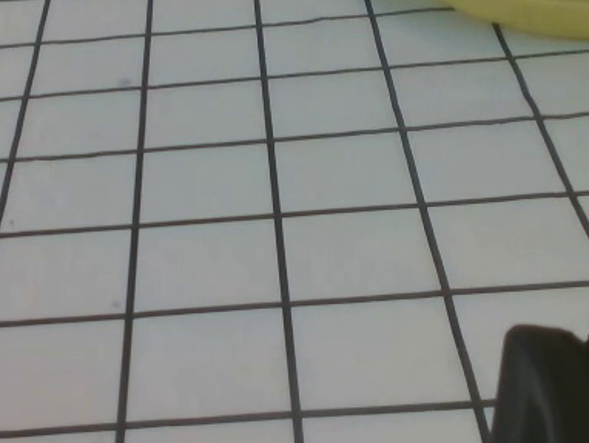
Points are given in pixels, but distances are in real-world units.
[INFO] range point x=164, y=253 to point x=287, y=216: 43 mm
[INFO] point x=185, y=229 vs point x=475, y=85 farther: Point x=475, y=85
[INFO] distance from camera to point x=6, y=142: 350 mm
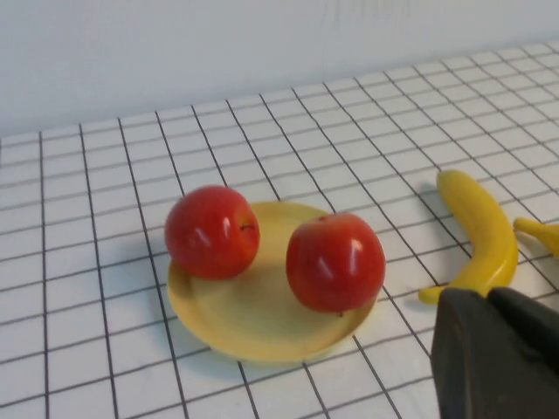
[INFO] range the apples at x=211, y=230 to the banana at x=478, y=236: 233 mm
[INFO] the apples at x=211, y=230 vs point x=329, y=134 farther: Point x=329, y=134
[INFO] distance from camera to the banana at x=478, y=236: 466 mm
